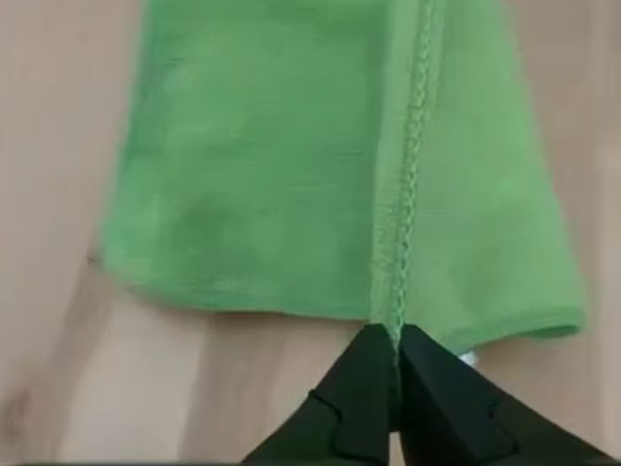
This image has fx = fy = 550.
The depth of the surface at (380, 31) is 22.6 cm.
Of the surface at (230, 10) and the surface at (279, 360), the camera is closer to the surface at (279, 360).
Depth-wise, of the surface at (196, 456) and the surface at (68, 147), the nearer is the surface at (196, 456).
The actual distance between the surface at (253, 140) and the surface at (230, 10) is close to 6.1 cm.
The Euclidean distance from the surface at (193, 257) to the surface at (279, 360) measures 4.6 cm.
The surface at (193, 257) appears at a camera distance of 19.1 cm.
